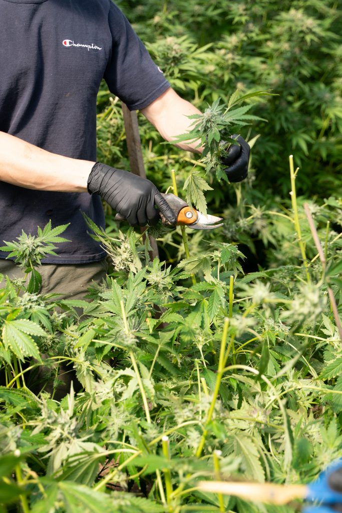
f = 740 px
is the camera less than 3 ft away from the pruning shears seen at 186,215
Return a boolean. False
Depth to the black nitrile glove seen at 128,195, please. It's 4.4 ft away.
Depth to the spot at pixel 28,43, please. About 4.8 ft from the camera.
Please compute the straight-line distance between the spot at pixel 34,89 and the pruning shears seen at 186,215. That's roughly 1.5 ft.
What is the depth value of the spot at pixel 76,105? Around 5.1 ft.
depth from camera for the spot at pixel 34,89 It's roughly 4.9 ft from the lens.
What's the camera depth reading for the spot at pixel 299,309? The camera is 2.9 ft from the spot at pixel 299,309.
